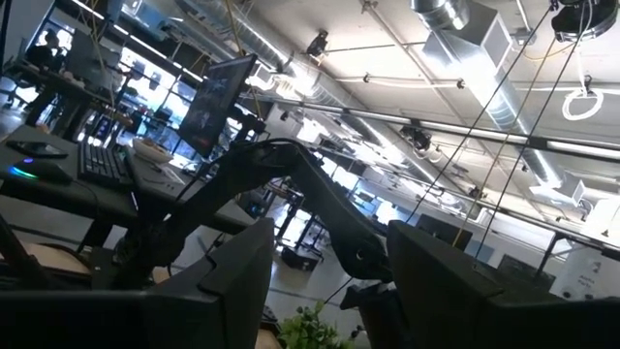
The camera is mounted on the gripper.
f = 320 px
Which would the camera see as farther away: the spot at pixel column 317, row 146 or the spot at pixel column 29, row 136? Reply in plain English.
The spot at pixel column 317, row 146 is deeper.
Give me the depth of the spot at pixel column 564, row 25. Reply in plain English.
Depth: 1.93 metres.
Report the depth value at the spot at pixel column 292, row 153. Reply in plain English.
The camera is 0.47 metres from the spot at pixel column 292, row 153.
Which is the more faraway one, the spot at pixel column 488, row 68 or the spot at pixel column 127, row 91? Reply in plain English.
The spot at pixel column 127, row 91, I'd say.
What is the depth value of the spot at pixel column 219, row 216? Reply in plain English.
Somewhere near 1.09 metres.
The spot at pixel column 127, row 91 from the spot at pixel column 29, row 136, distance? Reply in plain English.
Roughly 3.43 metres in a straight line.
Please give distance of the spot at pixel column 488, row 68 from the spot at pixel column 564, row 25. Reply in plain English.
About 0.53 metres, straight-line.
